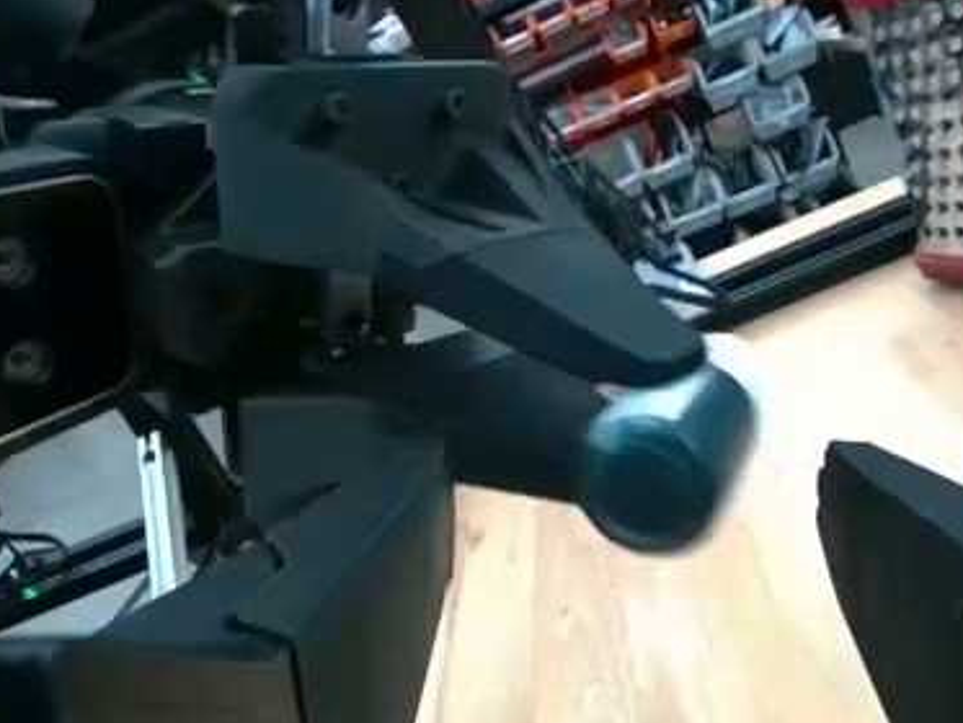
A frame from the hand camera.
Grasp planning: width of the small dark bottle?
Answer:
roughly 0.019 m
